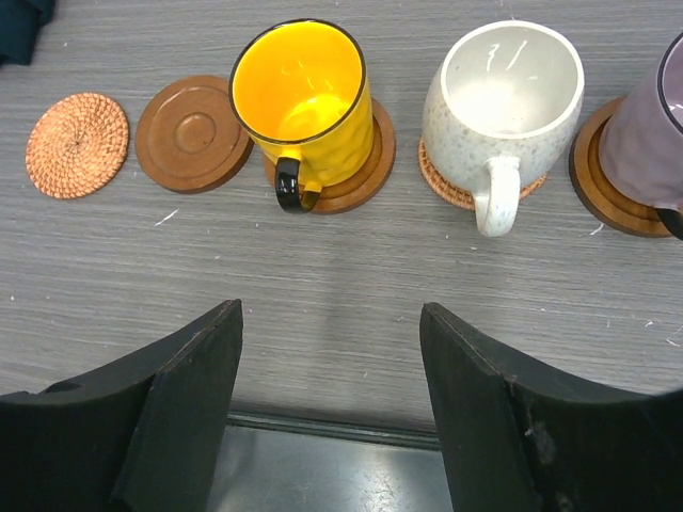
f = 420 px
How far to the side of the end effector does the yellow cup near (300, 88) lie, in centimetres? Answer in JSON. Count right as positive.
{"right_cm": -2.5}

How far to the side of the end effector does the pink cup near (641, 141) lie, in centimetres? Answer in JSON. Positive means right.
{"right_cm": 18.2}

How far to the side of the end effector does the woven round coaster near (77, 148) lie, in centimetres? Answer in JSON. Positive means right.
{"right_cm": -23.8}

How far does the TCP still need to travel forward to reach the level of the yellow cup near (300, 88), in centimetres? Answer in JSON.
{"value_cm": 22.9}

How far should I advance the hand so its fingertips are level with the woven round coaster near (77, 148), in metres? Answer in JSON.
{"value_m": 0.245}

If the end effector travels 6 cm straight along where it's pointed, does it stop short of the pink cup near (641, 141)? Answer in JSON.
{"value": true}

